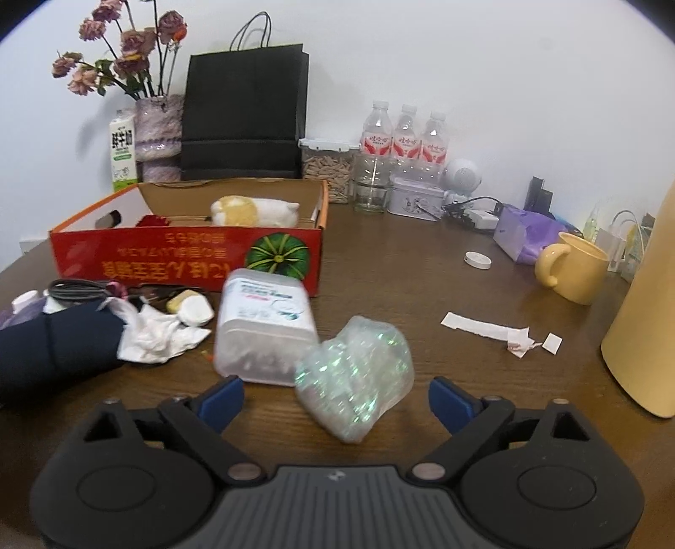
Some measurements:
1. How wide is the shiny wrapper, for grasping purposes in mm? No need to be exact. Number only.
69
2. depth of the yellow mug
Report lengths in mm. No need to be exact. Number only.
350
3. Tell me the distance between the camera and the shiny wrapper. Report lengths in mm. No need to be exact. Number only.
155
